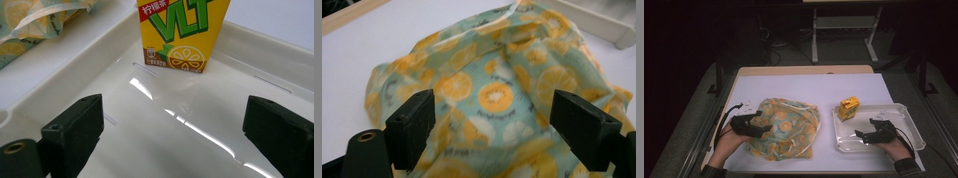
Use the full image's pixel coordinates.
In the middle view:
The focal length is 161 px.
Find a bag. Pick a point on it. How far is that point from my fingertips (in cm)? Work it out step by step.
Where the fingertips would meet: pixel (492, 99), depth ~ 11.4 cm
Bag: pixel (500, 100), depth ~ 21.9 cm
Forward = object depth - fingertip depth = 21.9 - 11.4 = 10.5 cm
Right of the fingertips ~ 1.9 cm
Down from the fingertips ~ 0.8 cm
Total distance = sqrt(forward**2 + right**2 + down**2) = sqrt(10.5**2 + 1.9**2 + 0.8**2) = 10.7 cm
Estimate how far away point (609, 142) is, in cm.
6.5
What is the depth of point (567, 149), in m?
0.117
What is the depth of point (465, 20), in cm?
20.9
